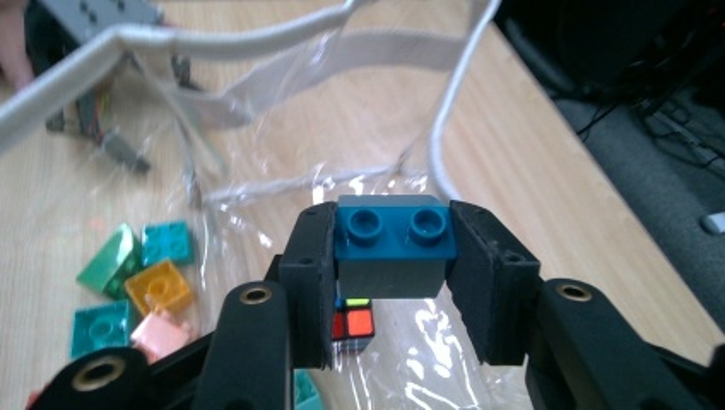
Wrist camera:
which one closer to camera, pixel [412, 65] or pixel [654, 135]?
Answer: pixel [412, 65]
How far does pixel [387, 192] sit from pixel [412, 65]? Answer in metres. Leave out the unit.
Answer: 0.145
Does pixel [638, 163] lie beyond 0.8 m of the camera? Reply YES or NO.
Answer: YES
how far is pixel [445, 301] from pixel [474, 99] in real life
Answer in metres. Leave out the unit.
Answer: 0.255
